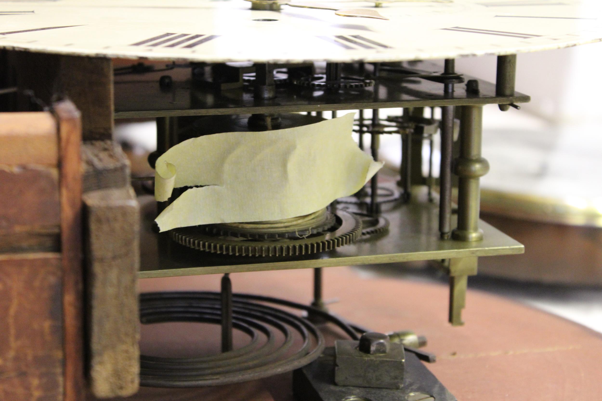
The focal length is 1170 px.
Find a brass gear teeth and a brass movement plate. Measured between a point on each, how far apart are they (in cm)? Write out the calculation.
Brass gear teeth: at (272, 247), depth ≈ 46.6 cm
Brass movement plate: at (292, 100), depth ≈ 46.8 cm
Difference in the image plane ≈ 5.9 cm
Depth difference = 46.8 - 46.6 = 0.2 cm
Straight-line distance = sqrt(difference in the image plane^2 + depth difference^2) = sqrt(5.9^2 + 0.2^2) = 5.9 cm
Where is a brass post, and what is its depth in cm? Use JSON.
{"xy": [469, 174], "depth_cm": 48.9}
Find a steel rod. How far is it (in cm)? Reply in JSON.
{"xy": [446, 158], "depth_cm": 50.0}
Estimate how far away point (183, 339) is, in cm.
57.5
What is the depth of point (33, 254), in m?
0.373
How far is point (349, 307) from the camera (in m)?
0.638
